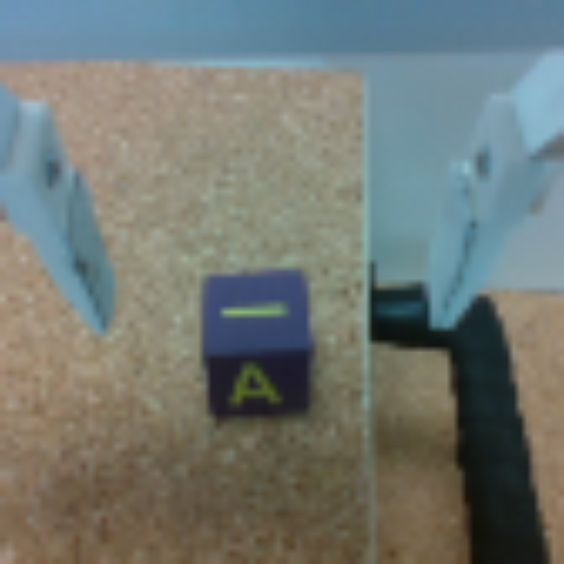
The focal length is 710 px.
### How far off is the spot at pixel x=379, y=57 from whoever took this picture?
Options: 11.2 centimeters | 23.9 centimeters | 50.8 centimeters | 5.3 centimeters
50.8 centimeters

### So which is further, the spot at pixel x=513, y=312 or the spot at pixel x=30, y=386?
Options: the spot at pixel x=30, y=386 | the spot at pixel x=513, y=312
the spot at pixel x=513, y=312

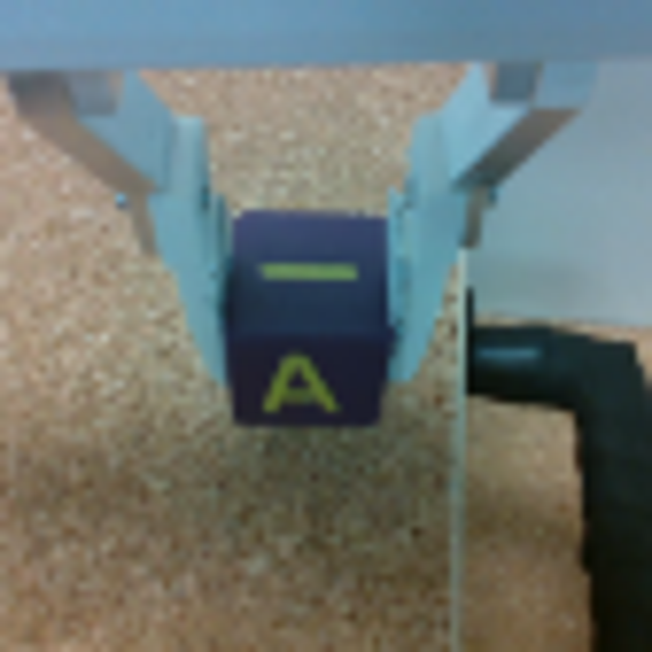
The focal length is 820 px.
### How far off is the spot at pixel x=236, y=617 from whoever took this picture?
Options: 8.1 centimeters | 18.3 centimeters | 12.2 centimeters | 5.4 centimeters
18.3 centimeters

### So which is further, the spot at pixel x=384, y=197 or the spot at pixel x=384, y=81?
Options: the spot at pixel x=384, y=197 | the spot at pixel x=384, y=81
the spot at pixel x=384, y=81

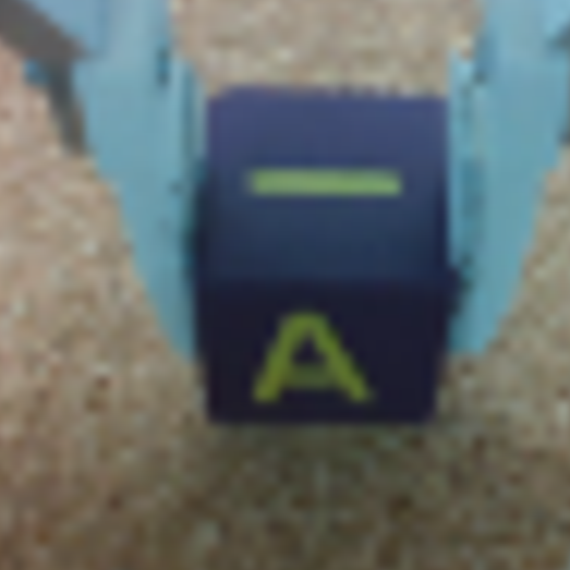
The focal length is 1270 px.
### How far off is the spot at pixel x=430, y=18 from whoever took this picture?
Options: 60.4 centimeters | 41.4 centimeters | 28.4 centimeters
28.4 centimeters

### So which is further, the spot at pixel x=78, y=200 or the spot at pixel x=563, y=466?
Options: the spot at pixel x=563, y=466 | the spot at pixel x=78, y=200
the spot at pixel x=78, y=200

